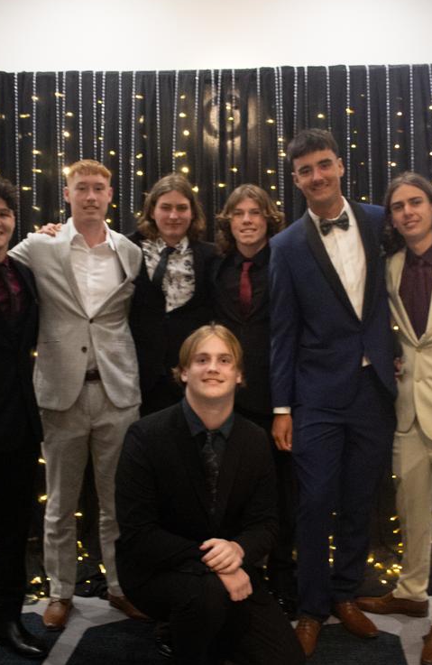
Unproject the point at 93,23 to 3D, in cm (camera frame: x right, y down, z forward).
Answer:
(-67, -168, 378)

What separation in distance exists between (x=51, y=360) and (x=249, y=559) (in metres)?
1.04

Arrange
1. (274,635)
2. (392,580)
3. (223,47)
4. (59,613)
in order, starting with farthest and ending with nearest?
(223,47)
(392,580)
(59,613)
(274,635)

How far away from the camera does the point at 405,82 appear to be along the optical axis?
3463 millimetres

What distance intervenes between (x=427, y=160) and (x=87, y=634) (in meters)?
2.68

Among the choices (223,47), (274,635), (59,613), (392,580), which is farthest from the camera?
(223,47)

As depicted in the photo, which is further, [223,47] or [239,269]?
[223,47]

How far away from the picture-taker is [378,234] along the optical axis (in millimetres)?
2621

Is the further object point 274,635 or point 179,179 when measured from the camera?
point 179,179

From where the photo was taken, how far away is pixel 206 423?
2.25 meters

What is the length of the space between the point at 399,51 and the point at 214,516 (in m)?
2.81

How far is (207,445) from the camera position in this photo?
7.39 ft

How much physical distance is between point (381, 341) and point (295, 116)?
147 centimetres

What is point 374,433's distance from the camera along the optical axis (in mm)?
2491

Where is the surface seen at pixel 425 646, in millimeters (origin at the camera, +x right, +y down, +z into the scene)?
(719, 1079, 2325)

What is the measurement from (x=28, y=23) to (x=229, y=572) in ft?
10.5

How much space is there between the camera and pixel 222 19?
12.3ft

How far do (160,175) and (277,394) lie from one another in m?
1.48

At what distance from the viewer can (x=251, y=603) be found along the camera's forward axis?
7.35ft

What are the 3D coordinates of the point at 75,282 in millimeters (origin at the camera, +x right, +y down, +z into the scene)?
(-531, -187, 2584)

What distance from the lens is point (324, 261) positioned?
2.50 m

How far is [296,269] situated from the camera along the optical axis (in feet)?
8.31

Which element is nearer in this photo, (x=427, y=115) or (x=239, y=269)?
(x=239, y=269)
